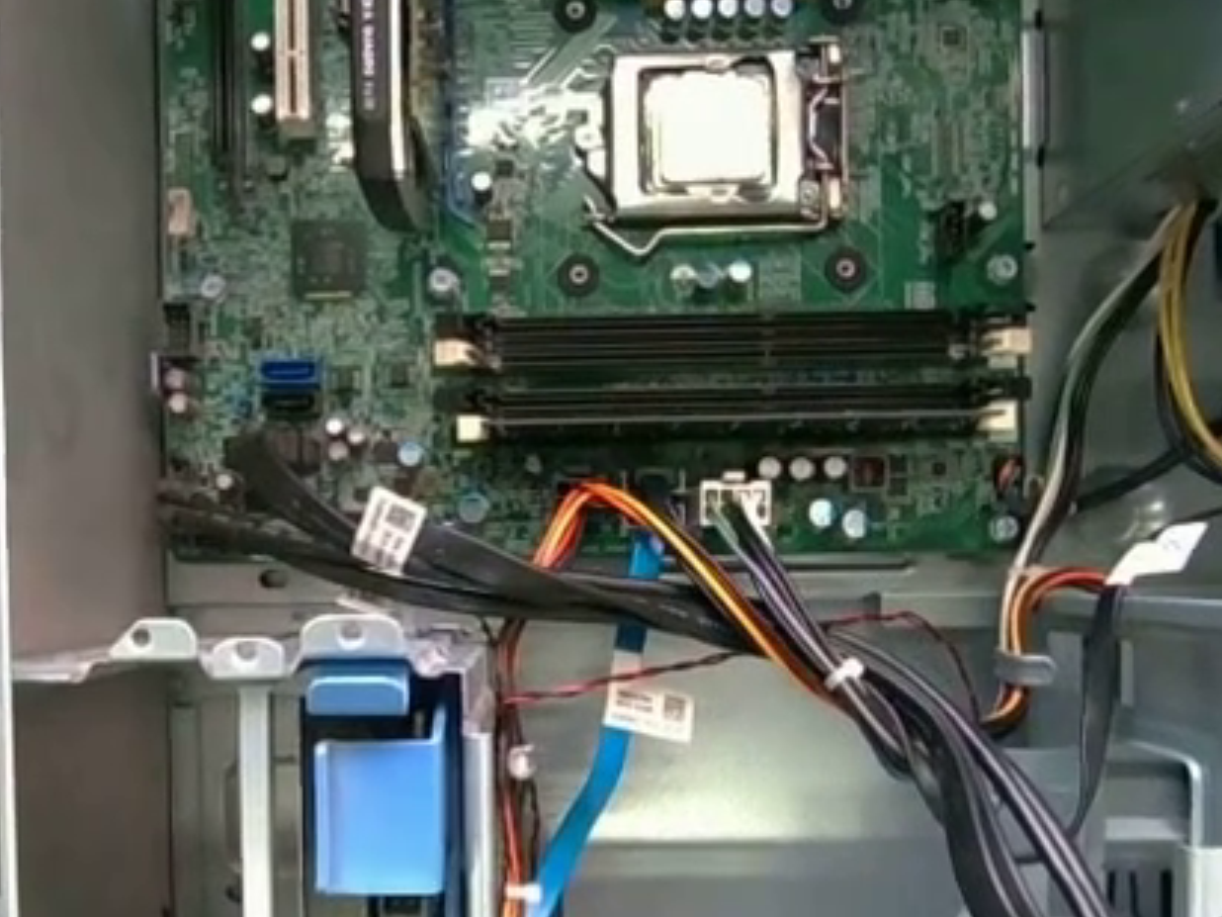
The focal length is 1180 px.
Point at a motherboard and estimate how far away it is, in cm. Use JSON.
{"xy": [562, 182], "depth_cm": 33.2}
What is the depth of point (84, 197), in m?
0.289
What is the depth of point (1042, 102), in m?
0.329
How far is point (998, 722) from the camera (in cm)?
30.0
